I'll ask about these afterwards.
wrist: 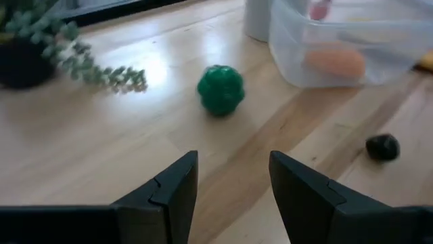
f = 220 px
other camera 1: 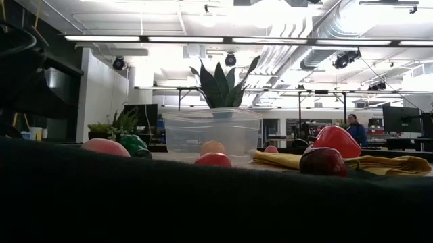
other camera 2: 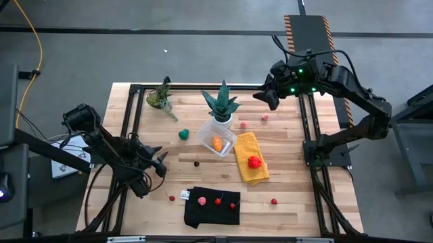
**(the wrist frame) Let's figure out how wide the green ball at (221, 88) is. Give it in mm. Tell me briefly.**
Around 44 millimeters across.

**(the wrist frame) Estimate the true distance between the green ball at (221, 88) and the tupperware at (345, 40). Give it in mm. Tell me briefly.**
About 129 millimeters, straight-line.

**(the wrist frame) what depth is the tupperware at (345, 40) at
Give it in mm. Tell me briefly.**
210 millimeters or so.

